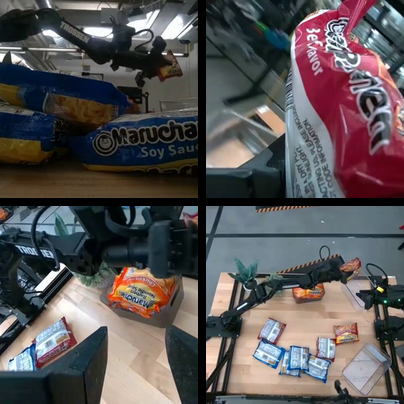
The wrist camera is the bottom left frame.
To center on the small bin at <167, 316>, the arm must translate right.
To be level with the small bin at <167, 316>, the gripper must still advance twenty-eight centimetres.
